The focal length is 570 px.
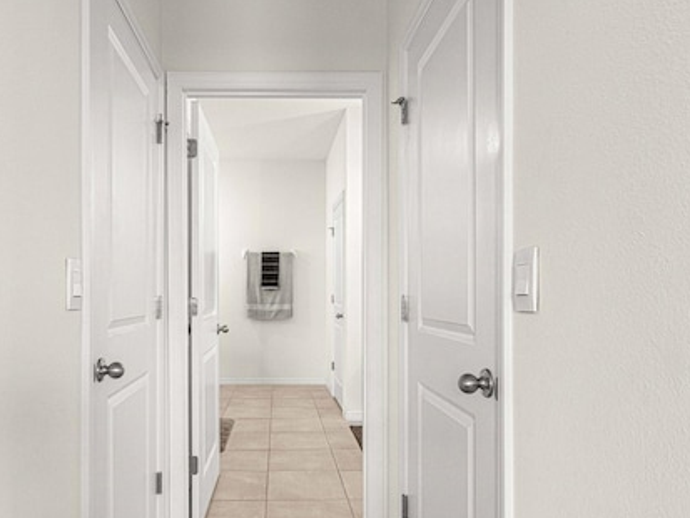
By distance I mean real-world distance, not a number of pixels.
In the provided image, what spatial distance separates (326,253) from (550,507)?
5.48 meters

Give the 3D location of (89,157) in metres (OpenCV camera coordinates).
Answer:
(-0.63, -0.25, 1.36)

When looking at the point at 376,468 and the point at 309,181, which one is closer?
the point at 376,468

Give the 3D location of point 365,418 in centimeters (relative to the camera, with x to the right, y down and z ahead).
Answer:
(8, 66, 232)

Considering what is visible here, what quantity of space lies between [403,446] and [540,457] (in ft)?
3.28

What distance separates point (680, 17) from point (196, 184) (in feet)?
6.55

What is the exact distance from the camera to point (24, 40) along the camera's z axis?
1052mm

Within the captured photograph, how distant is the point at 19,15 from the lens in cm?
103

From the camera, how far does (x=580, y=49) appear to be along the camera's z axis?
3.11 ft

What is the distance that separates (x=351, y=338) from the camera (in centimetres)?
467

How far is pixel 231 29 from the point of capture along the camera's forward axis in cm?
232

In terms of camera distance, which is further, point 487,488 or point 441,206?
point 441,206

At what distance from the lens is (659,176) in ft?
2.50

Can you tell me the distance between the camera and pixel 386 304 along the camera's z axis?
7.55 ft

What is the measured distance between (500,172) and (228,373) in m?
5.51

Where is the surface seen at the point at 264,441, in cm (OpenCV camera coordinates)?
(-57, 130, 389)

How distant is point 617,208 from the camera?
2.78 feet

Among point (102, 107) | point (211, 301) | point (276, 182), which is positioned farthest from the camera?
point (276, 182)

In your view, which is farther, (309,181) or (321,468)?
(309,181)

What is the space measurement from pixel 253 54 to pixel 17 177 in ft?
4.92

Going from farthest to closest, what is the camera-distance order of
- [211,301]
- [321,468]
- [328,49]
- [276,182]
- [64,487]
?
[276,182]
[321,468]
[211,301]
[328,49]
[64,487]

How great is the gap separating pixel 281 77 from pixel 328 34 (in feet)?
0.88

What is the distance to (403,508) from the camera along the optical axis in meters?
1.98
